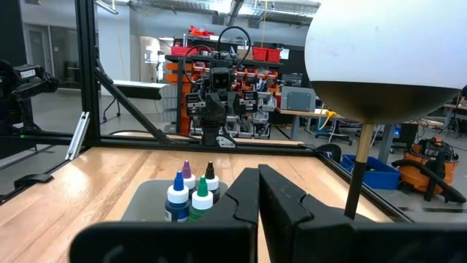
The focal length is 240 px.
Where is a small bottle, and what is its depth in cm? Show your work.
Position in the image: (177, 203)
Endpoints: (167, 196), (188, 196)
Size in pixels = 188 - 167 = 21 px
Real size: about 2.7 cm
Distance = focal length * real size / size in pixels = 240 * 2.7 / 21 = 30.9 cm
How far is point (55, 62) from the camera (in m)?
4.249
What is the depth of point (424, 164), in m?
2.339
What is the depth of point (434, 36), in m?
0.228
